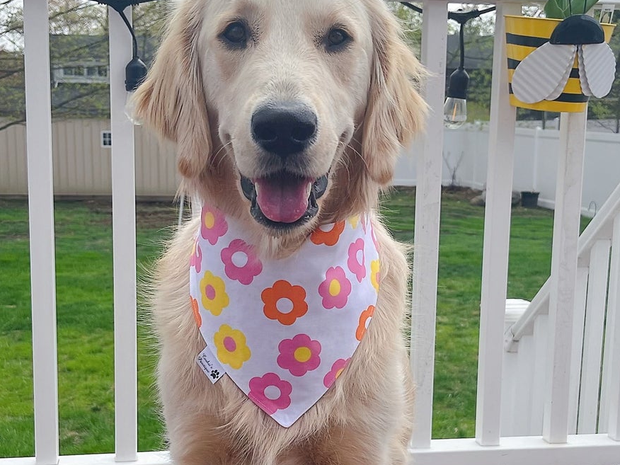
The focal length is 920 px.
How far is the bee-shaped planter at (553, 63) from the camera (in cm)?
205.3
